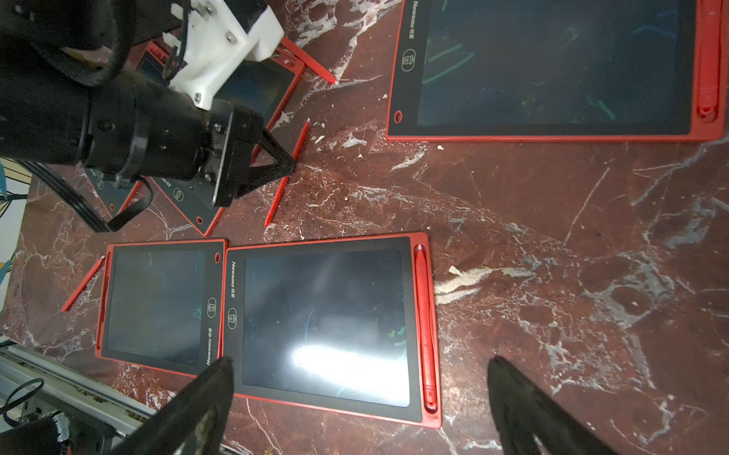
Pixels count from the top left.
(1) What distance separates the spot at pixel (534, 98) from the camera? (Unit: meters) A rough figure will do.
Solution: ~0.20 m
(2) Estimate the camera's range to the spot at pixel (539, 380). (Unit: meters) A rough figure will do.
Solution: ~0.18 m
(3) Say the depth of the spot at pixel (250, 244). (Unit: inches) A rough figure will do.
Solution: ~11 in
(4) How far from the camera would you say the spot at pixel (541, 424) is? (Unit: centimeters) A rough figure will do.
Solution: ~7 cm
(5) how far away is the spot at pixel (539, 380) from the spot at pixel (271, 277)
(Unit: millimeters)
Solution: ~242 mm
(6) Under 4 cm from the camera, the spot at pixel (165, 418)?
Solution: No
